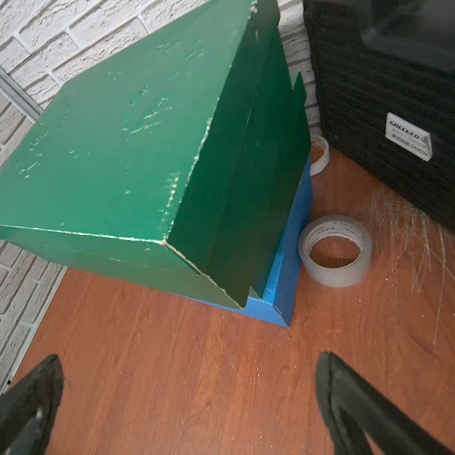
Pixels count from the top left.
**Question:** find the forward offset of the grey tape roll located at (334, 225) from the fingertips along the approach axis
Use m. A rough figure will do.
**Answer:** 0.31 metres.

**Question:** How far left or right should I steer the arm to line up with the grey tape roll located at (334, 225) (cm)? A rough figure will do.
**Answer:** 23 centimetres to the right.

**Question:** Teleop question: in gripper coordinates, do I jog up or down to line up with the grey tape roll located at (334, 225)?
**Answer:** Down.

